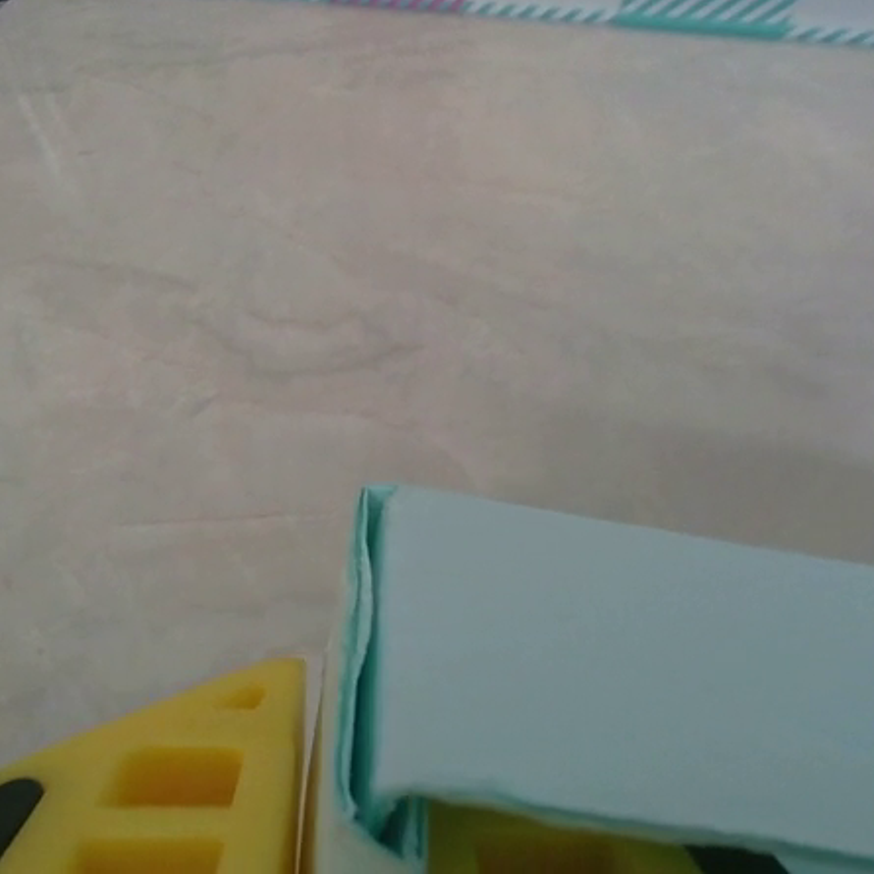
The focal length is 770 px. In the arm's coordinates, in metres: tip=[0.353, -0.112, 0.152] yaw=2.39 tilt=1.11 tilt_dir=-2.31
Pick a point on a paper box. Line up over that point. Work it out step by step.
Paper box: at (653, 658)
Where the gripper would land: (354, 856)
Gap right in the image ≈ 0.027 m
Gap up in the image ≈ -0.007 m (measured in the arm's xy plane; from this camera angle, the point appears above the landing spot)
Image right, in the arm's axes = (cos(yaw), sin(yaw)) = (cos(2.39), sin(2.39)) = (-0.731, 0.683)
Image up, in the arm's axes = (-sin(yaw), cos(yaw)) = (-0.683, -0.731)
Move = gap right × image right + gap up × image up = 0.027 × (-0.731, 0.683) + (-0.007) × (-0.683, -0.731) = (-0.015, 0.024) m
Target = tip + move = (0.353, -0.112) + (-0.015, 0.024) = (0.338, -0.088) m
Distance to move = √((-0.015)² + 0.024²) = 0.028 m
Lined up to begin with (within 0.02 m)? 0.028 ≥ 0.02, so no
